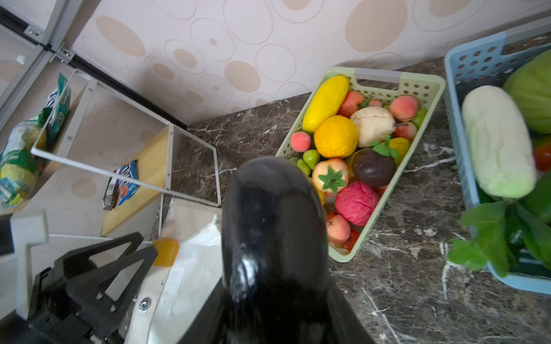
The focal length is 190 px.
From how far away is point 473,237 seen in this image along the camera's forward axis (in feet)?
0.662

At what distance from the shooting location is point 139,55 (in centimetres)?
54.4

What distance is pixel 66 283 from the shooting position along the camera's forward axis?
8.01 inches

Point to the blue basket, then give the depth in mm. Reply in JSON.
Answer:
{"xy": [474, 59], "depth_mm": 281}

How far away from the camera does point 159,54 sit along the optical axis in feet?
1.735

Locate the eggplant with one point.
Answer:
(274, 223)

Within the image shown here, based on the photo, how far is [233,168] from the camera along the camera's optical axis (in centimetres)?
58.1

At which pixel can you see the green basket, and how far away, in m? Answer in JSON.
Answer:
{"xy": [417, 82], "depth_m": 0.304}

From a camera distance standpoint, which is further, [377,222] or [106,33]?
[106,33]

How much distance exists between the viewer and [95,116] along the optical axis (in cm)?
63.2

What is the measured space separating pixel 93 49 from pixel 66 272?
0.616 meters

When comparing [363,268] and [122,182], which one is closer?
[363,268]

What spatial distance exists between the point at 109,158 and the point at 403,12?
2.906 ft

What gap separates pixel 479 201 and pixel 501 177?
0.118 feet

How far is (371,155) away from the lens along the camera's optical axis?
28.0 centimetres

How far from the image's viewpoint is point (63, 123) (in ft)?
1.233

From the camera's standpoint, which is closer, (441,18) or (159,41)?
(441,18)

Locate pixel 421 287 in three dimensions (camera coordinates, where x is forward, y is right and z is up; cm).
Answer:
(27.9, 21.2, -16.0)

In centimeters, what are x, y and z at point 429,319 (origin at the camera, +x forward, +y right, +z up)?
(26.4, 21.2, -19.3)

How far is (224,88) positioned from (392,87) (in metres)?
0.461
